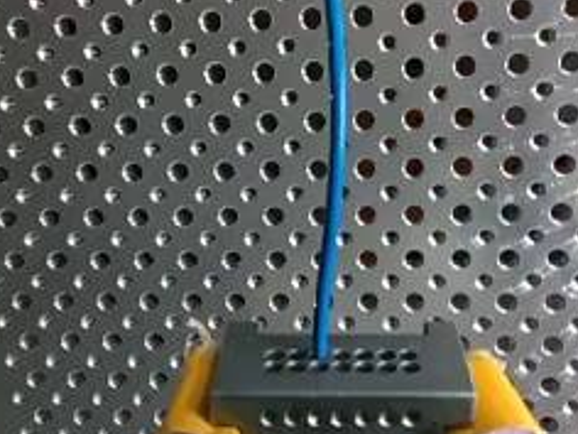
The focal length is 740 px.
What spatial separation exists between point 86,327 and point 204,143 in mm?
105

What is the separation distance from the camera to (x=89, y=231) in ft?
1.10

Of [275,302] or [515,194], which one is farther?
[275,302]

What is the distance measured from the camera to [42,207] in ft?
1.10

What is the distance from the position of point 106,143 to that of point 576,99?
0.20 m

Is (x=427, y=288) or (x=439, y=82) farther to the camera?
(x=427, y=288)

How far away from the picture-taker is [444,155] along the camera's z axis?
302 mm

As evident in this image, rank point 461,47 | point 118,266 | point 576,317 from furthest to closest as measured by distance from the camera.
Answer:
point 118,266 > point 576,317 > point 461,47

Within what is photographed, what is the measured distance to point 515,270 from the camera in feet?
1.02

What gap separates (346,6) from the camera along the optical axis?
0.29m

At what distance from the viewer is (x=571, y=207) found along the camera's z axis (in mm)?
300

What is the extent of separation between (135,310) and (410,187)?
5.40 inches

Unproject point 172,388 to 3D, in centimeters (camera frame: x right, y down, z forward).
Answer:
(-5.5, 8.2, 35.0)

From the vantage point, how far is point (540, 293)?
0.31m

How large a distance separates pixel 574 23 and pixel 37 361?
0.28 meters

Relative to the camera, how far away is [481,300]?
0.32 m

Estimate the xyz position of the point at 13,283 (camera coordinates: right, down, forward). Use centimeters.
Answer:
(-12.6, 3.1, 34.7)

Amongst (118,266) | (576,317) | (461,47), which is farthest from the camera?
(118,266)

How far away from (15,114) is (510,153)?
0.21 m

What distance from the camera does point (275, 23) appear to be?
29.8 cm

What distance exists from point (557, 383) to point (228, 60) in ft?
0.66

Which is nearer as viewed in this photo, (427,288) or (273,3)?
(273,3)

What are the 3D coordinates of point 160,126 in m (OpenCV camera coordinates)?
(-0.054, -0.038, 0.317)
